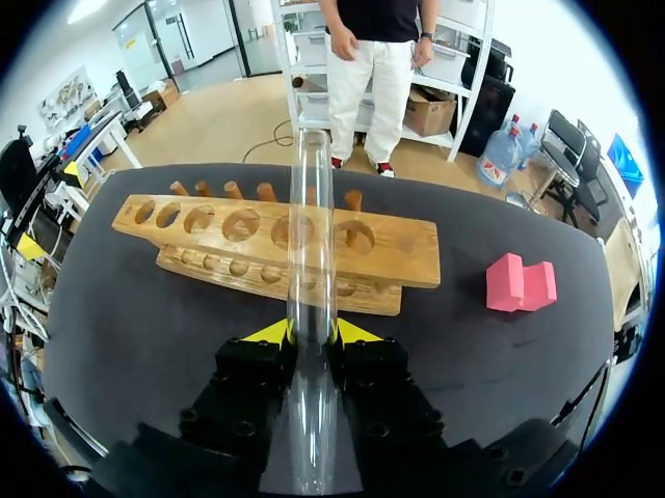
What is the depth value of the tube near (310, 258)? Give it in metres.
0.091
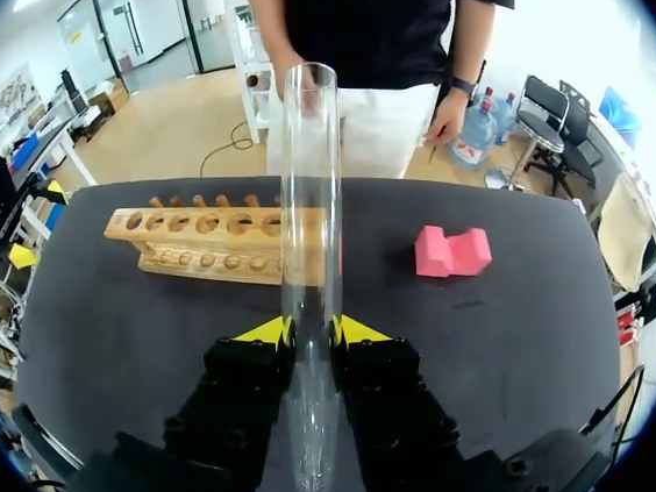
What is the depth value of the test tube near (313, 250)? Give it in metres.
0.094
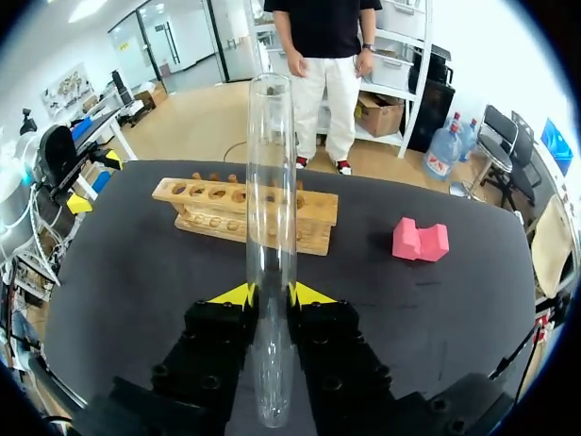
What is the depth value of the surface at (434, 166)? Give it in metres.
1.255
